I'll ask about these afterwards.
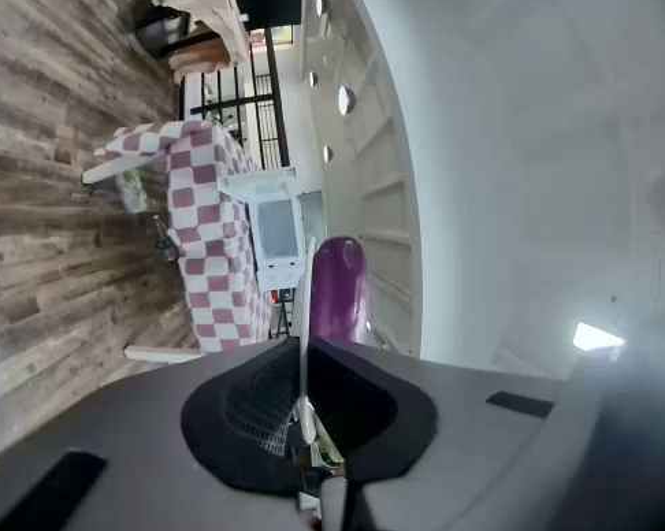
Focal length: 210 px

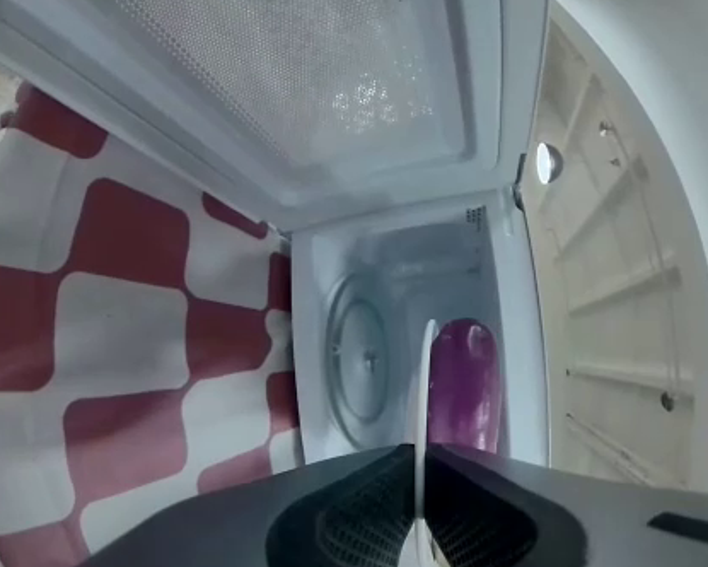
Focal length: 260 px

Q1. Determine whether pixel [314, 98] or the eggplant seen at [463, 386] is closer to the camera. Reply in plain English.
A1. I'd say the eggplant seen at [463, 386].

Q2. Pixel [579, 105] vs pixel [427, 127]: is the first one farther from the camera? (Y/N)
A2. Y

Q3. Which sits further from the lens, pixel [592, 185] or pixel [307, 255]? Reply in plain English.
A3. That would be pixel [592, 185].

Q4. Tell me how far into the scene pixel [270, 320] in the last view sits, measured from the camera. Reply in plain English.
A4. About 0.265m from the camera.

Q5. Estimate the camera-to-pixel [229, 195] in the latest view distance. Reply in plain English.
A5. Looks like 0.220m.

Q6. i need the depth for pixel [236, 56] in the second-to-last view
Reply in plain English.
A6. Looks like 0.953m.

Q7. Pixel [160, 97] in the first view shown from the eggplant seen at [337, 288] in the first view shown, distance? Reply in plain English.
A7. They're about 2.083m apart.

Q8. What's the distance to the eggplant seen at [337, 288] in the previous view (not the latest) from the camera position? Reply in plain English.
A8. About 0.145m from the camera.

